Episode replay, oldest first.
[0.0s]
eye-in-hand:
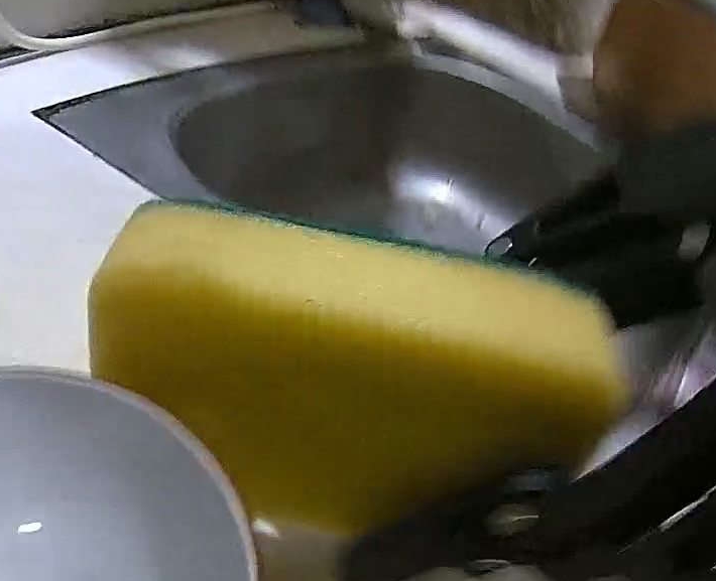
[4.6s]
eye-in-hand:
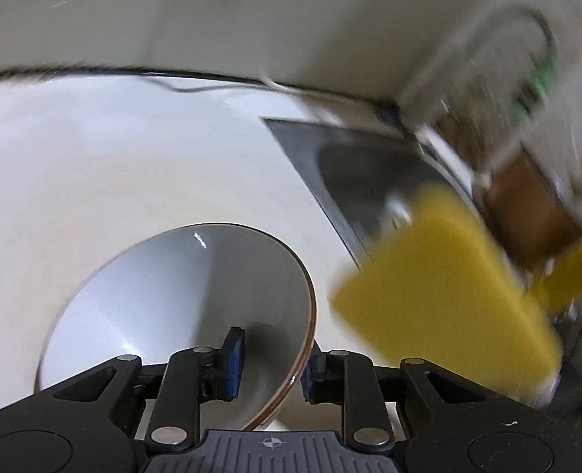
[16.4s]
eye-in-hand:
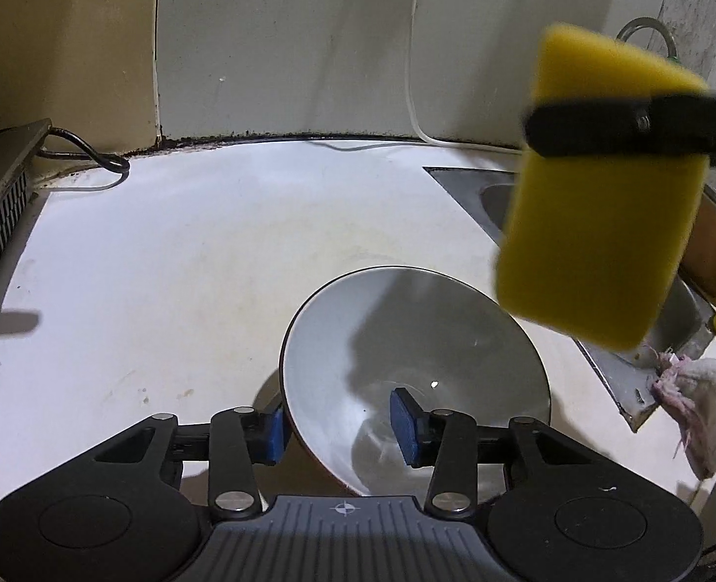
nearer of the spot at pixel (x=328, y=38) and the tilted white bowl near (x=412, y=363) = The tilted white bowl near (x=412, y=363).
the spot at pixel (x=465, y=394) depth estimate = 17.7 cm.
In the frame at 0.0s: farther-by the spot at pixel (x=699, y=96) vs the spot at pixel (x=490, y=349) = 41.9 cm.
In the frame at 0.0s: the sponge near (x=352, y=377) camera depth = 13.9 cm.
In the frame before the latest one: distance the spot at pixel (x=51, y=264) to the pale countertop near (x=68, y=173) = 7.6 cm.
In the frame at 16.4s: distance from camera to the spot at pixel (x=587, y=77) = 8.5 cm.
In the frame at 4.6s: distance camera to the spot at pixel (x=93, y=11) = 22.3 cm.
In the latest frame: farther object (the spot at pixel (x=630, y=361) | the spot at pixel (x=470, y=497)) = The spot at pixel (x=630, y=361).
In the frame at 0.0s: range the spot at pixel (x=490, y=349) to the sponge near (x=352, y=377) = 2.6 cm.
